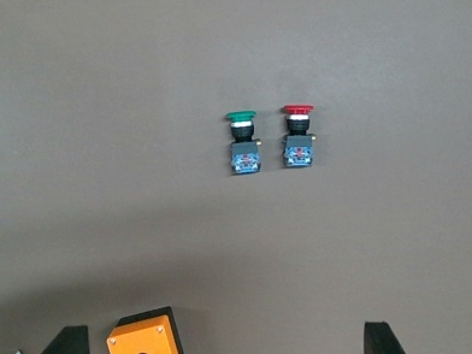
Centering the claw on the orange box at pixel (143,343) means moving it 0.12 m left and 0.21 m down.
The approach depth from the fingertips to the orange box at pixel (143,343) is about 0.38 m.
